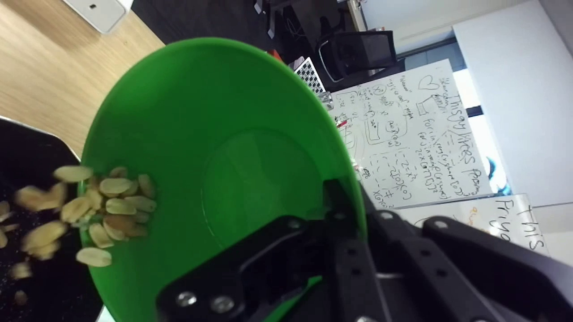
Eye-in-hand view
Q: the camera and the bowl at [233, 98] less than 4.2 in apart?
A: no
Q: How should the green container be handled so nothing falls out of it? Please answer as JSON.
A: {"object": "green container", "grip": "hold firmly by the rim", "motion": "tilt slowly", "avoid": "sudden shaking"}
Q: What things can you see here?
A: There's a green bowl, some pale nuts or seeds, a dark container, a black gripper, a wooden surface and whiteboards with handwriting.
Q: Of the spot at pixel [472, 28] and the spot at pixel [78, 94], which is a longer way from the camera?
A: the spot at pixel [472, 28]
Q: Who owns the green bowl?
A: Can't tell from the photo.
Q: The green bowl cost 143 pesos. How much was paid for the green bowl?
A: 143 pesos
